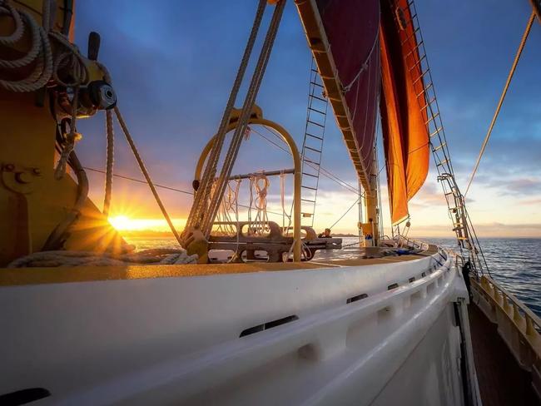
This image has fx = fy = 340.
What's the difference between how far the deck vent slot at (268,325) is and how far the spot at (198,295) is from the camera? Reply in plain English. by 0.24 metres
From this vantage point, how far off is the white rope at (104,259)? Reply in plain English. The camera is 1.41 metres from the white rope at (104,259).
The spot at (19,334) is how far from the camera? Reply in plain English. Depth: 0.92 metres.
